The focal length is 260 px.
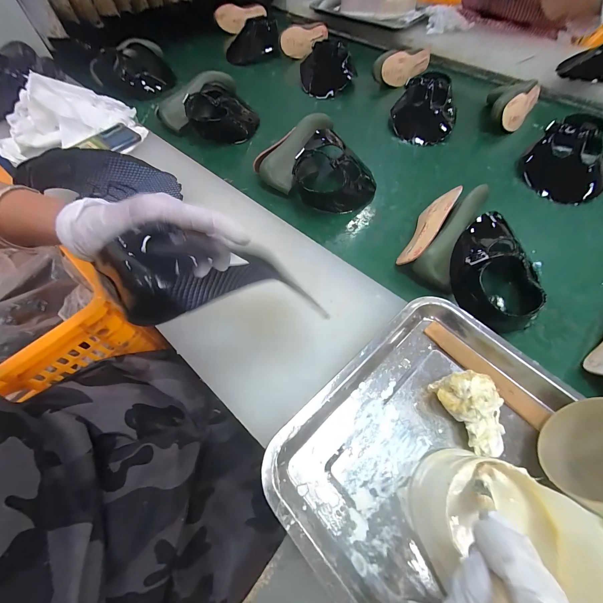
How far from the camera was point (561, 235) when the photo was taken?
17.75 inches

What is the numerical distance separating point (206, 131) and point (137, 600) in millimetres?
767

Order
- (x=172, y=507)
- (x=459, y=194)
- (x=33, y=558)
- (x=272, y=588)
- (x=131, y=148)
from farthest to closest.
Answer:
(x=272, y=588)
(x=131, y=148)
(x=459, y=194)
(x=172, y=507)
(x=33, y=558)

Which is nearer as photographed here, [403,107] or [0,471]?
[0,471]

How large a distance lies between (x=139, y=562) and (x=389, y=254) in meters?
0.492

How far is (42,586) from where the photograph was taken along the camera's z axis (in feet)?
0.546

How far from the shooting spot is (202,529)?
0.312 metres

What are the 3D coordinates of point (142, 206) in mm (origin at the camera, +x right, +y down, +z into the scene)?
(-125, -74, 207)

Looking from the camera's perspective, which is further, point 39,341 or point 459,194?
point 459,194

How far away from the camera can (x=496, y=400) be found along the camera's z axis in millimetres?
258

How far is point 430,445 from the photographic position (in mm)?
262

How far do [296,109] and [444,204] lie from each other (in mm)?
588

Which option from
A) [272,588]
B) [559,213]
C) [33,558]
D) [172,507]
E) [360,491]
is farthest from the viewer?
[272,588]

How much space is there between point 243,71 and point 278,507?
1.082 m

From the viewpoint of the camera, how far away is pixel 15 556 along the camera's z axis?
0.520 ft

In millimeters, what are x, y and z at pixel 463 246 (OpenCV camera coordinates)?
(237, -81, 384)

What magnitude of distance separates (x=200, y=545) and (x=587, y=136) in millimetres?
911

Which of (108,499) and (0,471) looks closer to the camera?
(0,471)

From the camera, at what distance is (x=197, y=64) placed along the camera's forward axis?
35.52 inches

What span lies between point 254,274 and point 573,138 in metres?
0.670

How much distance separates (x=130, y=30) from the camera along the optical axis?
2.582ft

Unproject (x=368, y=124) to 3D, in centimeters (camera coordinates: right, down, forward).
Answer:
(17.2, -45.3, 67.5)

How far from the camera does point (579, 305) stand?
0.395 metres
